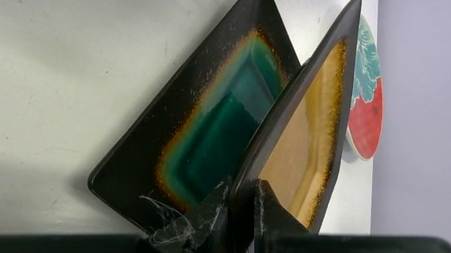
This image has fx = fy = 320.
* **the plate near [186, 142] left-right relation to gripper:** left
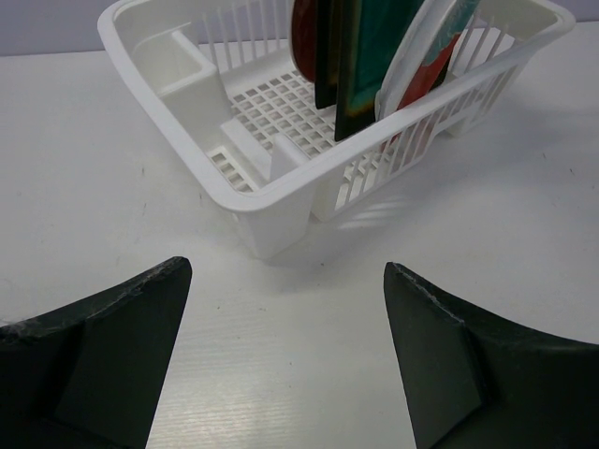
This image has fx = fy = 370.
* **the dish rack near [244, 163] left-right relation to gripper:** left
